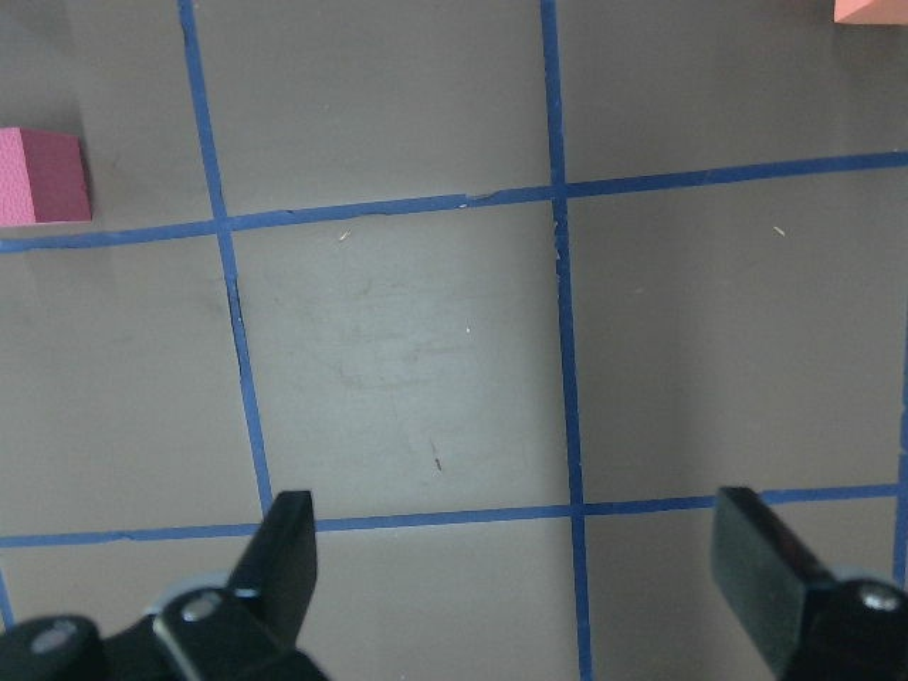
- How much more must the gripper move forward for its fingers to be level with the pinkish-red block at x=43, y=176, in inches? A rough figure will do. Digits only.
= 11
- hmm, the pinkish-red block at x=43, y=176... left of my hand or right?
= left
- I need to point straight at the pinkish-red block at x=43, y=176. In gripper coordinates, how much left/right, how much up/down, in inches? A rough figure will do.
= 12 left; 3 up
